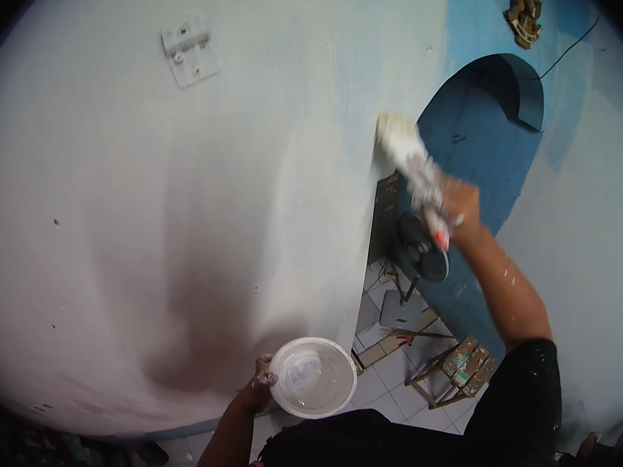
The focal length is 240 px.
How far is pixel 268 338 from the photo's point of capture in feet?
1.748

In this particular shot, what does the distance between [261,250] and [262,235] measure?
26 mm

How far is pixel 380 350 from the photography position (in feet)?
5.683

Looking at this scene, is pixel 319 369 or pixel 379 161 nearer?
pixel 379 161

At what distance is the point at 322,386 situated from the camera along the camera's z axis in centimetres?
44.5

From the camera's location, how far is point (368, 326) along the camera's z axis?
74.99 inches

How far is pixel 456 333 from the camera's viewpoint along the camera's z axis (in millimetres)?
1697

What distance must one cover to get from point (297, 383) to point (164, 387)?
435 mm

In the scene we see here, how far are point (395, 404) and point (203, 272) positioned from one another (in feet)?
5.753

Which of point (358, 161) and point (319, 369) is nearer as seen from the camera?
point (358, 161)

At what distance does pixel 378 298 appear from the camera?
204.0 cm

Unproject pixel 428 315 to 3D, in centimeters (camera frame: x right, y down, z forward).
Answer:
(102.9, 71.8, 184.2)

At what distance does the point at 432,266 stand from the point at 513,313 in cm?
98.6

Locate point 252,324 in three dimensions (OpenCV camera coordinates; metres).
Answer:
(-0.121, 0.187, 0.459)

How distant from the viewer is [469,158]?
1.107m

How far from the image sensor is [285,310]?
474 mm

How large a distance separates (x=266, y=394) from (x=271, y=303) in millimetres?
171

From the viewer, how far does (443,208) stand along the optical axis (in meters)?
0.240

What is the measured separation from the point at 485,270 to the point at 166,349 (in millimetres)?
566

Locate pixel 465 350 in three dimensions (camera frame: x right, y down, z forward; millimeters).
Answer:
(879, 656, 1032)
